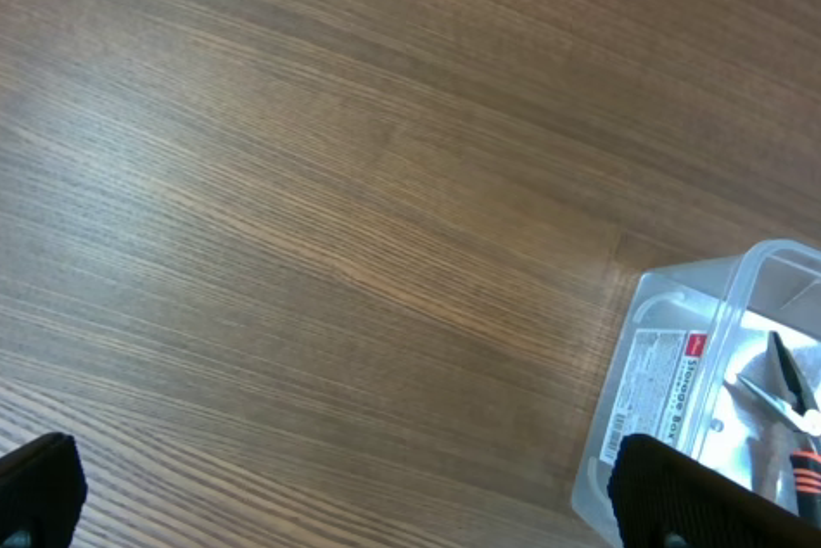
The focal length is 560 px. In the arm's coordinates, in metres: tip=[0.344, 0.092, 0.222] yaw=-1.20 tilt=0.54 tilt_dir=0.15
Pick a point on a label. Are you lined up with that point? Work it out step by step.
Label: at (664, 356)
Where the gripper would land: (298, 347)
Offset right in the picture ≈ 0.193 m
Offset up in the picture ≈ -0.002 m
Picture right, in the arm's axes = (cos(yaw), sin(yaw)) = (cos(-1.20), sin(-1.20)) = (0.362, -0.932)
Picture up, in the arm's axes = (-sin(yaw), cos(yaw)) = (0.932, 0.362)
Move = offset right × picture right + offset up × picture up = 0.193 × (0.362, -0.932) + (-0.002) × (0.932, 0.362) = (0.068, -0.181) m
Goal = tip + move = (0.344, 0.092) + (0.068, -0.181) = (0.412, -0.089) m
Length of the move = √(0.068² + (-0.181)²) = 0.193 m
Lined up (within 0.02 m)? 0.193 ≥ 0.02, so no
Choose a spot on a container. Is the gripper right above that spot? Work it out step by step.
Container: at (709, 305)
Where the gripper would land: (298, 347)
Offset right in the picture ≈ 0.201 m
Offset up in the picture ≈ 0.026 m
Picture right, in the arm's axes = (cos(yaw), sin(yaw)) = (cos(-1.20), sin(-1.20)) = (0.362, -0.932)
Picture up, in the arm's axes = (-sin(yaw), cos(yaw)) = (0.932, 0.362)
Move = offset right × picture right + offset up × picture up = 0.201 × (0.362, -0.932) + 0.026 × (0.932, 0.362) = (0.097, -0.178) m
Goal = tip + move = (0.344, 0.092) + (0.097, -0.178) = (0.441, -0.086) m
Length of the move = √(0.097² + (-0.178)²) = 0.203 m
Lined up (within 0.02 m)? 0.203 ≥ 0.02, so no
